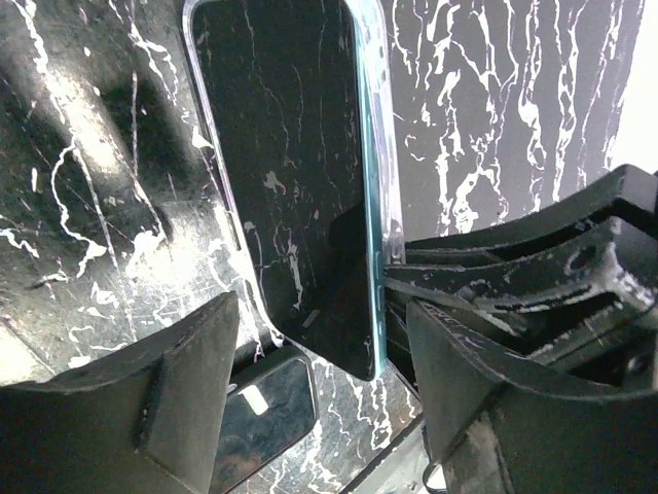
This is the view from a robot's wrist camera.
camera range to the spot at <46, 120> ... 13 cm
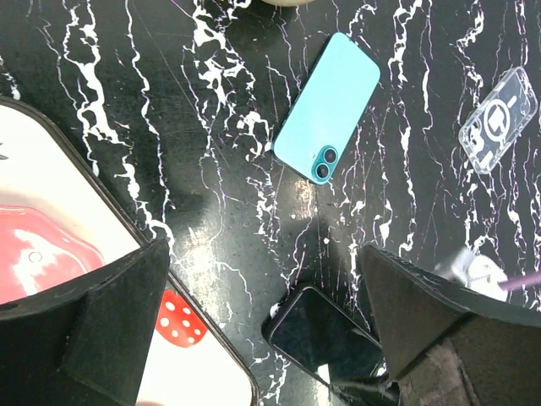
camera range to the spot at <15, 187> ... 23 cm
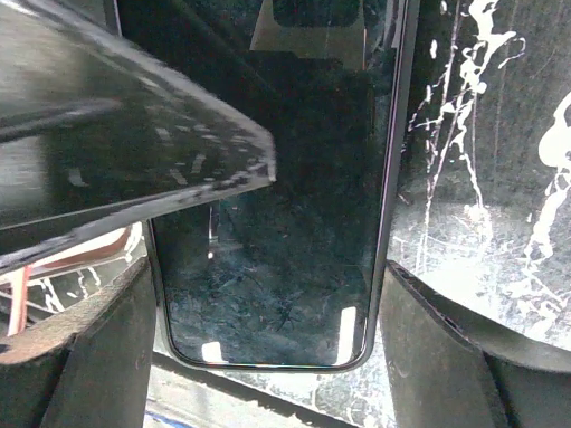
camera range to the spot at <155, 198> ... 9 cm
